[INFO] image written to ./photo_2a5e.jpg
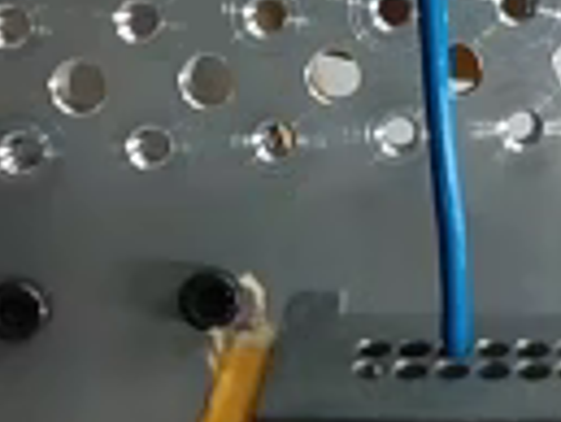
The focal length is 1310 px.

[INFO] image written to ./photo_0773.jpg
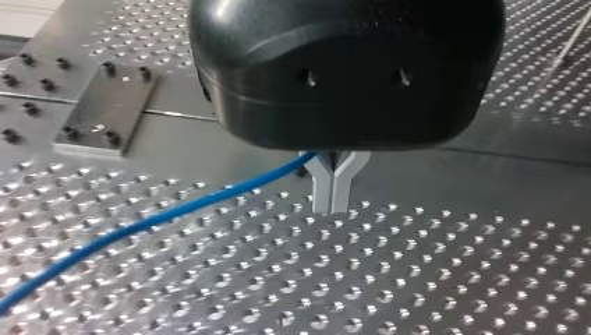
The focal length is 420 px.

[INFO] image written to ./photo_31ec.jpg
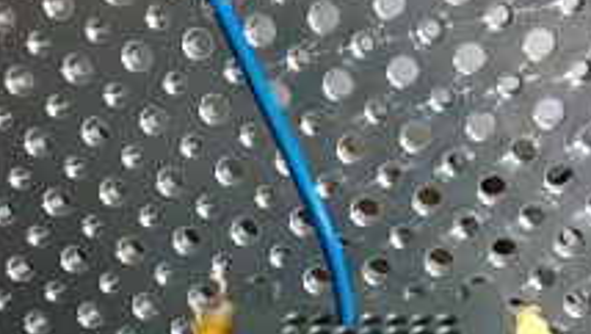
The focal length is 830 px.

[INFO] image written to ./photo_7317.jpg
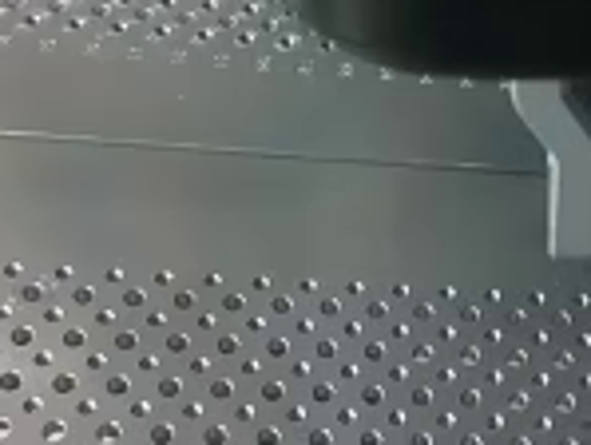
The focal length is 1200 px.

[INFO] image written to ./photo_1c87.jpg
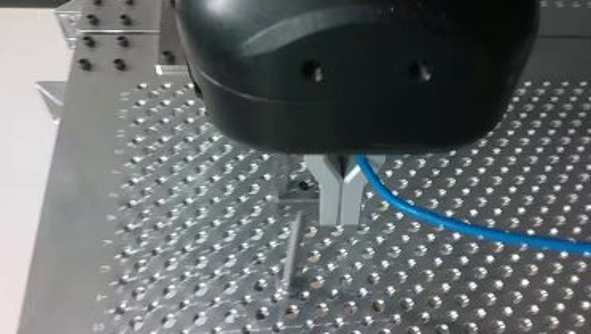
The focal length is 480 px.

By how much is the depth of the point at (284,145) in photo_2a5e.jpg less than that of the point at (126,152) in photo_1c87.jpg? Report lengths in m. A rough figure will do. 0.17
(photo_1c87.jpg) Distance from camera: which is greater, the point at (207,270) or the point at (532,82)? point at (532,82)
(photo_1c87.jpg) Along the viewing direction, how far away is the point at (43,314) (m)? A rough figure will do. 0.31
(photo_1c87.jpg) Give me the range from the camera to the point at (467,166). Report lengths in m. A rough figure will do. 0.41
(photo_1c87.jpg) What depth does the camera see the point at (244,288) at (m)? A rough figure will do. 0.33
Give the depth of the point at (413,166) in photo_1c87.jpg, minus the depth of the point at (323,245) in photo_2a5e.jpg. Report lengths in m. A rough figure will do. 0.19
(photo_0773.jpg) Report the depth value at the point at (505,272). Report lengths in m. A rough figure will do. 0.28
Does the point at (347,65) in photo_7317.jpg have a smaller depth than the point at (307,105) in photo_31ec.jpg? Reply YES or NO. NO.
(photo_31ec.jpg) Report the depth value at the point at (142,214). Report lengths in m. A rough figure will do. 0.28
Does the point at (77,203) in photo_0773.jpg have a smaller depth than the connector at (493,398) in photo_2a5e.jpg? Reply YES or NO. NO.
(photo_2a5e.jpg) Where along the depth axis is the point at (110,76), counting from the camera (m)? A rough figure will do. 0.21
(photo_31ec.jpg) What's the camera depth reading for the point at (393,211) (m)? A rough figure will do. 0.26
